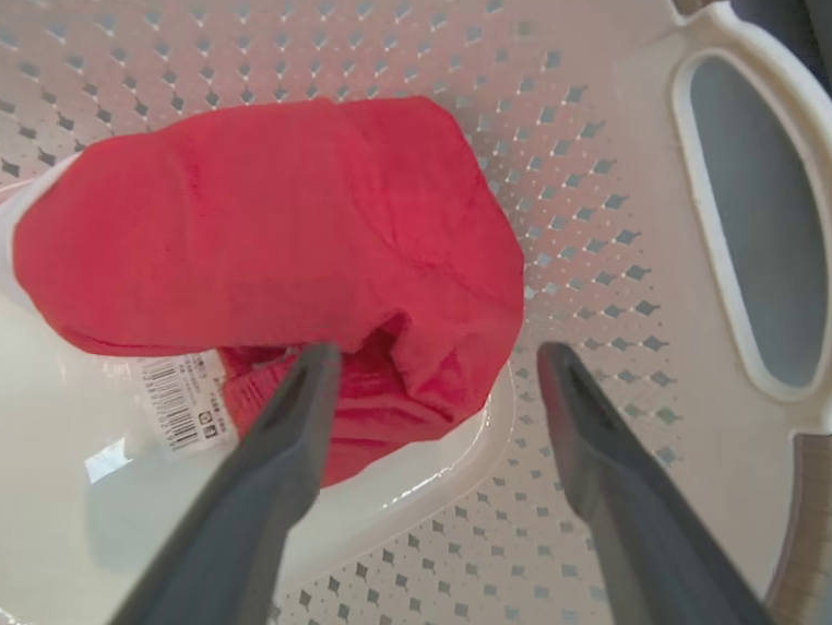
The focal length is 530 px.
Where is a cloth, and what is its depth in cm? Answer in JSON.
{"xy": [258, 231], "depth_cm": 16.8}
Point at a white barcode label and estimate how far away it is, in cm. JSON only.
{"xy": [180, 378], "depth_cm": 21.5}
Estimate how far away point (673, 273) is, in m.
0.162
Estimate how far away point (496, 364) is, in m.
0.195
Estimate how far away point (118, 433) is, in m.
0.207
